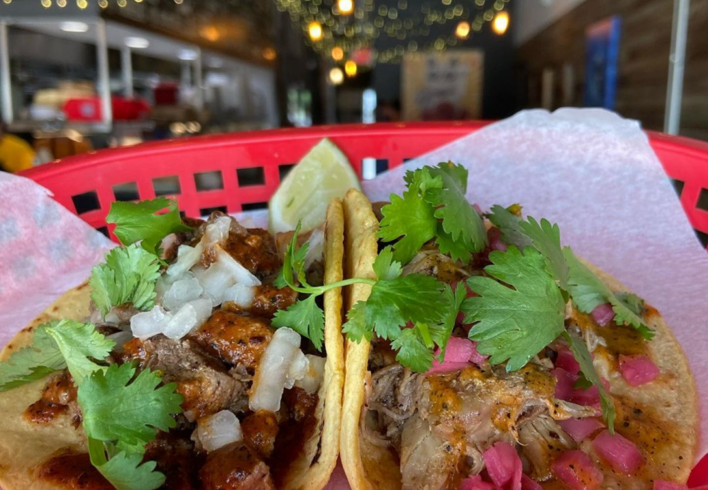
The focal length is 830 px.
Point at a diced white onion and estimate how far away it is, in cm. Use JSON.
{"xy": [274, 370], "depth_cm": 20.1}
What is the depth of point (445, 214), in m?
0.207
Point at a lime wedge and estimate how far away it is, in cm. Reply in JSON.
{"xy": [311, 188], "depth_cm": 27.5}
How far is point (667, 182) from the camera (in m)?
0.259
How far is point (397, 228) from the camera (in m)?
0.207
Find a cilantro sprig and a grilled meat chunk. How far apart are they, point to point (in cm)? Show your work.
Cilantro sprig: pixel (434, 214), depth ≈ 20.8 cm
Grilled meat chunk: pixel (194, 377), depth ≈ 19.9 cm
Gap in the image plane ≈ 7.0 cm
Depth gap = 20.8 - 19.9 = 0.9 cm
Distance = √(gap in the image plane² + depth gap²) = √(7.0² + 0.9²) = 7.1 cm
